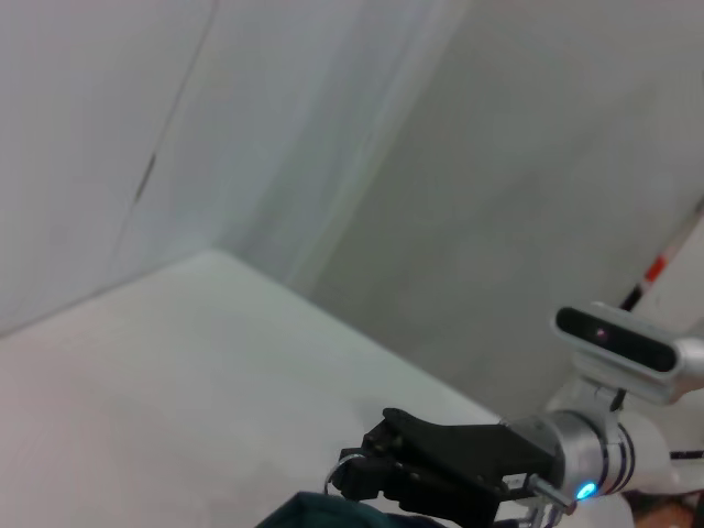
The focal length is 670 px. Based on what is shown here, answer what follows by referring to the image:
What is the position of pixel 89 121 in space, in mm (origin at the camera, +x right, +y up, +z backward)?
(-162, 93, -429)

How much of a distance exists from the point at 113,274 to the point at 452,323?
1090 millimetres

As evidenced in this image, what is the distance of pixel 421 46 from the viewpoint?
1165mm

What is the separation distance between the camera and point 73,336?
1.815ft

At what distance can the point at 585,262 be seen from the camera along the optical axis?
4.884 ft

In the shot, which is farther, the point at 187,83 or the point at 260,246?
the point at 260,246

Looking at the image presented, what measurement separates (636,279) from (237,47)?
1.205 meters

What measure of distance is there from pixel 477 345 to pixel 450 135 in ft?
1.631

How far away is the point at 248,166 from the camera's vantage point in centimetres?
72.7

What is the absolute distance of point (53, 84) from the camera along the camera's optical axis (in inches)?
14.94

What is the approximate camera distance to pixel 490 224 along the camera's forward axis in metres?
1.498

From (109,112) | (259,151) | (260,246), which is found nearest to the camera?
(109,112)

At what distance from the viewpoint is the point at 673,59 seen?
4.407 ft

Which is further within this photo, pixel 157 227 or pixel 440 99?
pixel 440 99

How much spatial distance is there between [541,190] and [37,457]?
1233mm

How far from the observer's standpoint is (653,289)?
1.483m

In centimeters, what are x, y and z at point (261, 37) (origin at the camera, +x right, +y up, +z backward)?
(-7.1, 19.5, -57.3)

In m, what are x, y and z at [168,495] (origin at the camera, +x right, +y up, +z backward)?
(-0.120, -0.156, -0.460)

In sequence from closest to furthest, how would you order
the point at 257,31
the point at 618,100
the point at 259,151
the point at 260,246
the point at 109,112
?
the point at 109,112, the point at 257,31, the point at 259,151, the point at 260,246, the point at 618,100

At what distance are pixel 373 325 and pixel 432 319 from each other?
14.4cm

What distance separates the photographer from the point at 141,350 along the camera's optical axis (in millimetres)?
581

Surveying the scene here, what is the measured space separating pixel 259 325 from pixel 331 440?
0.555 feet

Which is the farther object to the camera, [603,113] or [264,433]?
[603,113]
